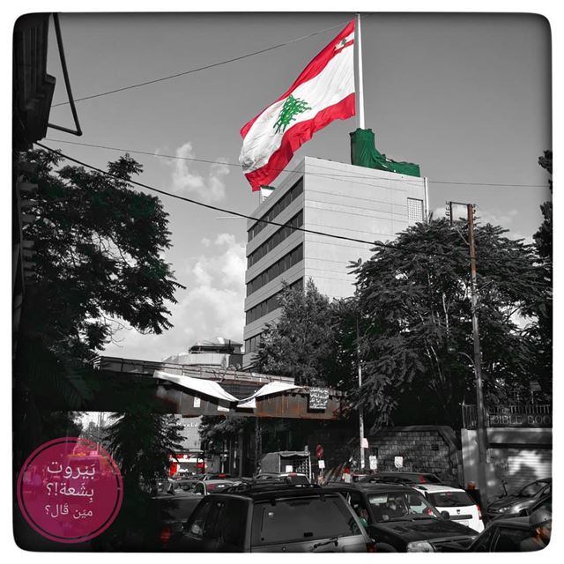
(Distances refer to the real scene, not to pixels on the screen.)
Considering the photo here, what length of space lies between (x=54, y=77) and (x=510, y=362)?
60.0ft

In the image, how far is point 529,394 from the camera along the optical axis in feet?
73.3

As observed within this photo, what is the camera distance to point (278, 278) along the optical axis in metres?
65.7

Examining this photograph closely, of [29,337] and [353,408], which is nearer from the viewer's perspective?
[29,337]

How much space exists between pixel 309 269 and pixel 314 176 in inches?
350

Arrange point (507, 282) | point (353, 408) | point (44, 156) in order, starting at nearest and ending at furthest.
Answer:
point (44, 156) → point (507, 282) → point (353, 408)

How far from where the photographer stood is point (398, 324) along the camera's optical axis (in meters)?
28.2

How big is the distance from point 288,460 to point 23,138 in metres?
32.7

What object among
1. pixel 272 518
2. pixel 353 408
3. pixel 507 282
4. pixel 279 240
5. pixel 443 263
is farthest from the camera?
pixel 279 240

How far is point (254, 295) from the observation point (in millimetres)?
73438

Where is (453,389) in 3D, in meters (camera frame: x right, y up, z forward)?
(7.12, -4.49, 26.16)

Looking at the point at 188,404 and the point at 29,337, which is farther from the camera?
the point at 188,404

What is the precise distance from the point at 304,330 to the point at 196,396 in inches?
1006

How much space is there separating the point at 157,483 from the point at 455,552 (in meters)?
4.11

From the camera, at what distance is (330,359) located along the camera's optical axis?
1481 inches

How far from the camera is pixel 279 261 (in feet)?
216

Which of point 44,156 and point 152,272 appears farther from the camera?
point 152,272

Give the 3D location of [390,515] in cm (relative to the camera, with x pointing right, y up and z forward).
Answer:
(169, -362, 979)

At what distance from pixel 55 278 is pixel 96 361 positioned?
1.70 metres

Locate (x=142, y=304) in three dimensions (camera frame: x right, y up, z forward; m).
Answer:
(-3.15, -0.51, 14.20)

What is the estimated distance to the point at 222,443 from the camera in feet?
165

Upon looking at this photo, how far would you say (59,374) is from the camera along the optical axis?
808 cm

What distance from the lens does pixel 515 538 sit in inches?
257
